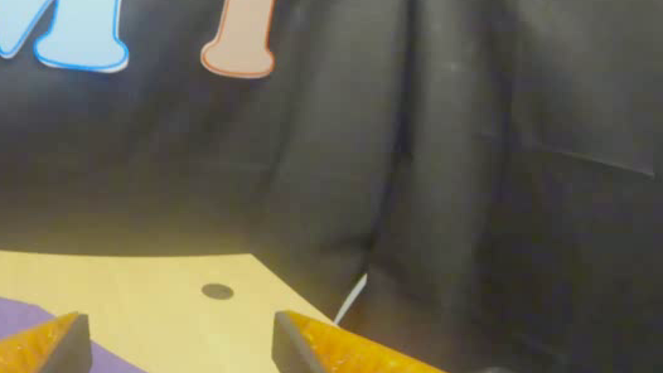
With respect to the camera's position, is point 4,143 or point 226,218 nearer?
point 4,143

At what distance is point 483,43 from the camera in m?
0.618

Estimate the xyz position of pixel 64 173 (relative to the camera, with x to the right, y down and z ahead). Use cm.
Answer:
(-33.6, -1.1, 43.5)

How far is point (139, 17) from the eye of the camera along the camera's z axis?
415 millimetres

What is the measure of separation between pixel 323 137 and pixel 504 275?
1.376ft

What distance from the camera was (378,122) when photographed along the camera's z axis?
2.413 feet

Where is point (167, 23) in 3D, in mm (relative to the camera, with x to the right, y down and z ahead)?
(-199, -235, 441)

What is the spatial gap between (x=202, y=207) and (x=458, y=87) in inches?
18.61

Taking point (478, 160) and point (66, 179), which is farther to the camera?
point (478, 160)

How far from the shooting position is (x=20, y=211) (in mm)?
415

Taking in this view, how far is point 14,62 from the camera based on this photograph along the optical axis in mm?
338

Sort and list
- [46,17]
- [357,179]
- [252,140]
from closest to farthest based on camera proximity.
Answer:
[46,17] < [252,140] < [357,179]

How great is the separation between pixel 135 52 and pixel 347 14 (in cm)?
33.8

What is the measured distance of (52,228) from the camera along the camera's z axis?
456 millimetres

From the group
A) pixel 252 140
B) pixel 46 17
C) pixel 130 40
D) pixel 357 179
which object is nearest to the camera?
pixel 46 17

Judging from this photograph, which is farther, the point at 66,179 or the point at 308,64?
the point at 308,64

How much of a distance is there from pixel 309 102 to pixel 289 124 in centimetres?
5.0

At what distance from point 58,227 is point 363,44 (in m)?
0.569

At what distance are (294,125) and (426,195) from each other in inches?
10.92

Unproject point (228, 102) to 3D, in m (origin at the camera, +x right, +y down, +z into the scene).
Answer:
(-0.144, -0.135, 0.549)

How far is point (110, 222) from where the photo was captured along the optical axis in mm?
508

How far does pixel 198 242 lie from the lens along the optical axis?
0.621 metres

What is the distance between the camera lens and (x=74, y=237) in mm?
483
